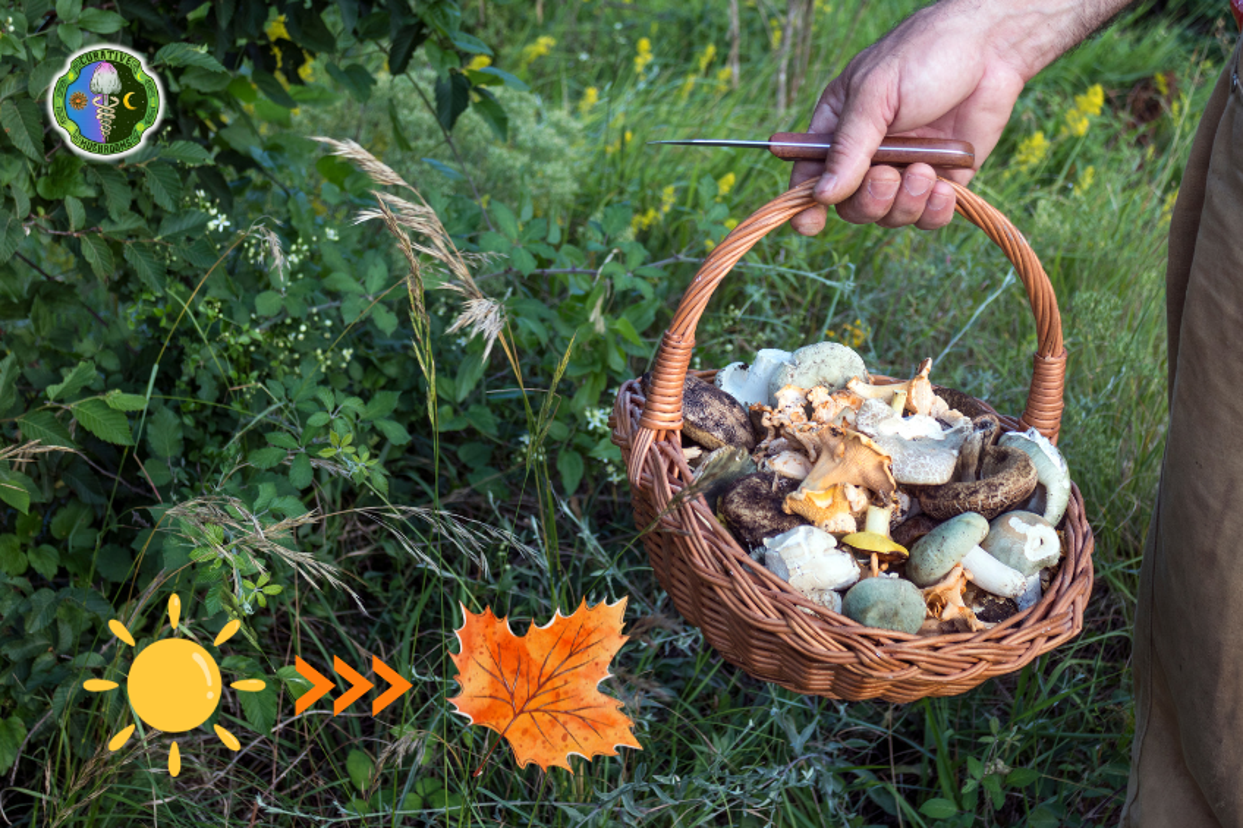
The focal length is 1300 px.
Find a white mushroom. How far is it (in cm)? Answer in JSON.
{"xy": [809, 560], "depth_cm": 69.1}
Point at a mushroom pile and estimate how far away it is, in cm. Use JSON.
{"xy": [877, 491], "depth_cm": 72.6}
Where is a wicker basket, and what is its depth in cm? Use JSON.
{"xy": [765, 598], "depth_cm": 66.5}
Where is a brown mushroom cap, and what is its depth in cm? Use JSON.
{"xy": [987, 490], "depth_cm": 72.1}
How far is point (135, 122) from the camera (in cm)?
86.2
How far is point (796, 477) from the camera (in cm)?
75.3
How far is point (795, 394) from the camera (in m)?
0.790
